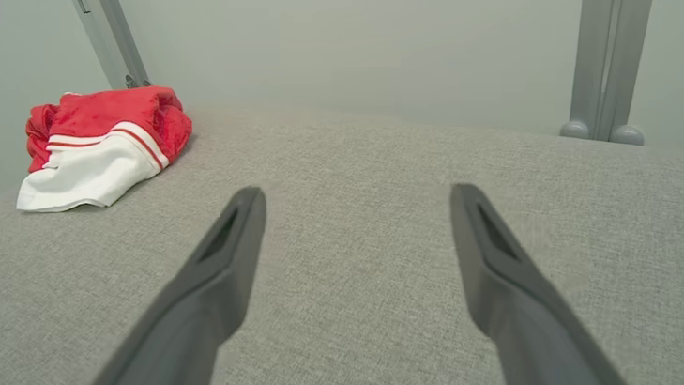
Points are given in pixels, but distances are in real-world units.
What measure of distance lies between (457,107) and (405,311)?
55.1cm

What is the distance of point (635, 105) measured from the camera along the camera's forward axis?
0.609m

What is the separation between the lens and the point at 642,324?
0.227m

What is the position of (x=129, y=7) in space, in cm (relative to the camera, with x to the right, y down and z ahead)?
(-48.7, -42.6, 102.8)

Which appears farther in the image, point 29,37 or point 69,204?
point 29,37

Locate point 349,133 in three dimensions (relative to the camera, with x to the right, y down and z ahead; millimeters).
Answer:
(8, -57, 450)

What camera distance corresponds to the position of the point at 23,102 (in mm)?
873

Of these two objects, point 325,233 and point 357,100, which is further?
point 357,100

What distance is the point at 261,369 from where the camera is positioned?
243mm

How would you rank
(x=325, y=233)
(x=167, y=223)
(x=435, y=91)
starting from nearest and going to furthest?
(x=325, y=233), (x=167, y=223), (x=435, y=91)

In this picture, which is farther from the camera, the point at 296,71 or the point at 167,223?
the point at 296,71

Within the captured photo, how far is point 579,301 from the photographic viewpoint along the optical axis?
0.243 m

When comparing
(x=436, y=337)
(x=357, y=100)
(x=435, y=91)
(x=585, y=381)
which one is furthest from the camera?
(x=357, y=100)

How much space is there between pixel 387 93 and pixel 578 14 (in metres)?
0.321

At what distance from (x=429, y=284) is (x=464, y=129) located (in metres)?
0.214

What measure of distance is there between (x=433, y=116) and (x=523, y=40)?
0.633ft

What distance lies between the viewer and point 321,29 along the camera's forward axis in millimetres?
795

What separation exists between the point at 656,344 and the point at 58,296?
356 mm

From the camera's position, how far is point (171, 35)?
1.009 meters

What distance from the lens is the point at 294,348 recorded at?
249 millimetres

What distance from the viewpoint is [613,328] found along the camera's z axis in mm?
228

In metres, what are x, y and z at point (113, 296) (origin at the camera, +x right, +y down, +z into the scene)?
(-0.151, 0.068, 0.307)

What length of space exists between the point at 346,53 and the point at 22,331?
2.087 feet
